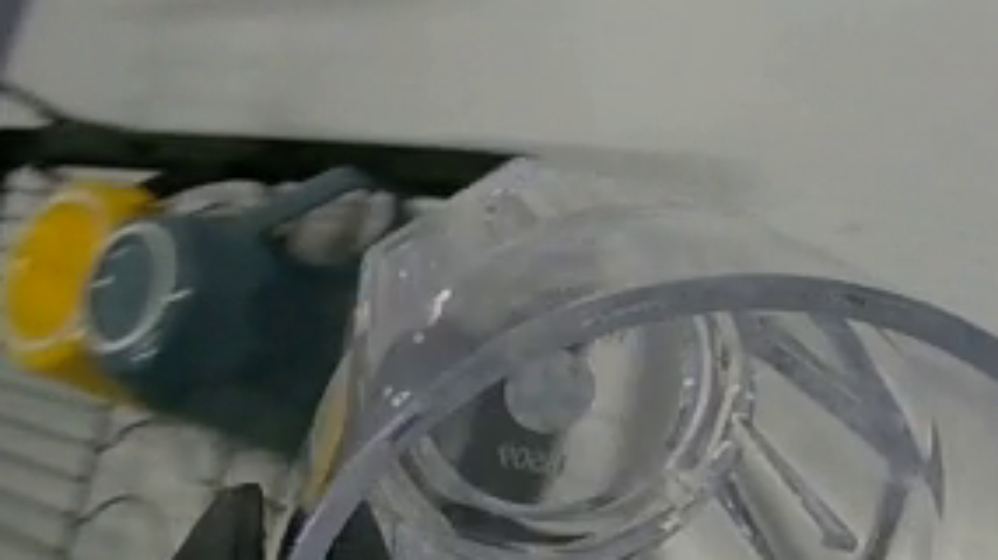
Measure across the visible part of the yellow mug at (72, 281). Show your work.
Actual size ≈ 7.9 cm
Opposite edges: (57, 378), (88, 184)
Size in the image = √((88 − 57)² + (378 − 184)²) = 196 px
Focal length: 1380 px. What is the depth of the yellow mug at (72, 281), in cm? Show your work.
Depth = focal length × actual size ÷ size in the image = 1380 × 7.9 ÷ 196 = 55.6 cm
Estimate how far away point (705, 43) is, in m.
0.515
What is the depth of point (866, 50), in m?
0.470
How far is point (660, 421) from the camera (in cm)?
13.6
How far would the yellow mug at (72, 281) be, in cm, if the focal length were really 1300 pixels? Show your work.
Depth = focal length × actual size ÷ size in the image = 1300 × 7.9 ÷ 196 = 52.4 cm
